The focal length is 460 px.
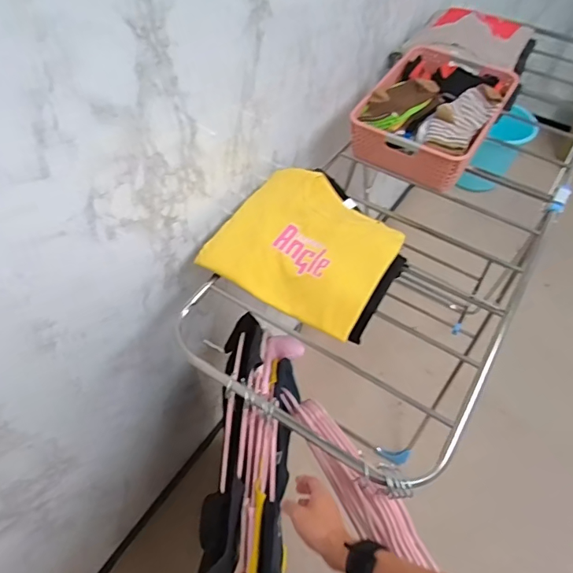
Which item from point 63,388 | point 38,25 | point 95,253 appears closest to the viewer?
point 38,25

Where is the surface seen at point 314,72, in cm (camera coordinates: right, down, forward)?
(5.6, -42.5, 92.4)

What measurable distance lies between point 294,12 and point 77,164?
1.541 feet

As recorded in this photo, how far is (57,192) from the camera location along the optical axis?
0.547 meters

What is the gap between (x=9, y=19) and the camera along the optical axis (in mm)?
423

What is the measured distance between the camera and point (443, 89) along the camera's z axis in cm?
105.3

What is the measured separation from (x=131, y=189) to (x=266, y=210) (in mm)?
264

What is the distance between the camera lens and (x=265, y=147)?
2.971 ft

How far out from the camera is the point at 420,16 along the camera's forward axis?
50.34 inches

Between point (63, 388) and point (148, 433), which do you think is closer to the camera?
point (63, 388)

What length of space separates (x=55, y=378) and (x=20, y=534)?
0.335 meters

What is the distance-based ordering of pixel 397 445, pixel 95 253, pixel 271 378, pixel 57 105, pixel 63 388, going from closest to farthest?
1. pixel 57 105
2. pixel 95 253
3. pixel 63 388
4. pixel 271 378
5. pixel 397 445

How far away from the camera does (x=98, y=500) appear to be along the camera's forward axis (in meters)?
1.010

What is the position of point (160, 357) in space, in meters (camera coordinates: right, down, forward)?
(-0.256, 0.144, 0.940)

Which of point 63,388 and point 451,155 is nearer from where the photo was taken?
point 63,388

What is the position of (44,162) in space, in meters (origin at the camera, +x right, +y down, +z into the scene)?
(-0.269, -0.138, 0.516)

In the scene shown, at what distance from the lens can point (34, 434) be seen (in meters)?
0.717

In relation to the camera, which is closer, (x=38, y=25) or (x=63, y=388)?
(x=38, y=25)

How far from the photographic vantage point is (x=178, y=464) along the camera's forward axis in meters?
1.318

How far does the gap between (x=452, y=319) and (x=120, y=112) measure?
0.919m

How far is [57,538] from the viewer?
0.937 m

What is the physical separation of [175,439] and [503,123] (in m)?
1.951

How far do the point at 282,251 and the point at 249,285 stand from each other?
0.274 ft
